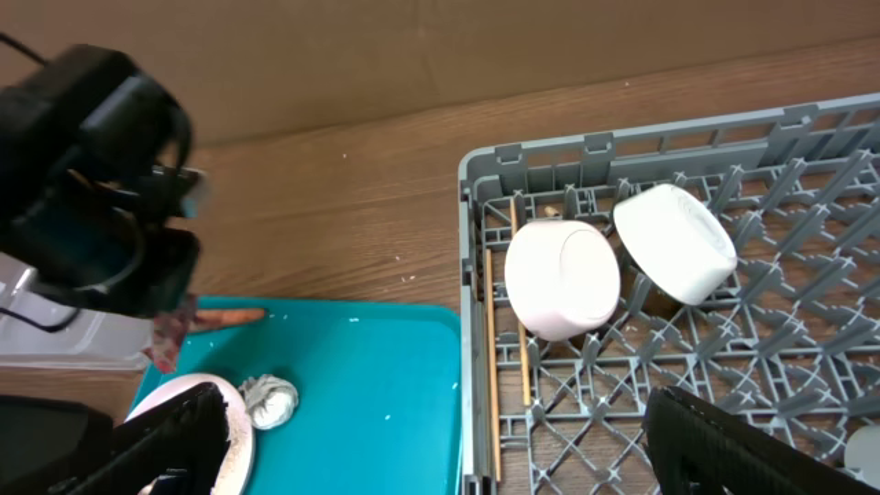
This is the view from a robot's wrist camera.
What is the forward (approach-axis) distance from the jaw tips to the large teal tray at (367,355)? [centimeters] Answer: 34.6 cm
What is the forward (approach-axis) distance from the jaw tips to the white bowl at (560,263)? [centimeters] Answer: 27.0 cm
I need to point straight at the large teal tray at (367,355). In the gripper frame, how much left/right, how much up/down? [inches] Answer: left: 3.2 in; down: 10.2 in
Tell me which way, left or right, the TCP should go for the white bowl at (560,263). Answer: right
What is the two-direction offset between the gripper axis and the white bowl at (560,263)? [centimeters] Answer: right: 10.5 cm; down: 10.1 cm
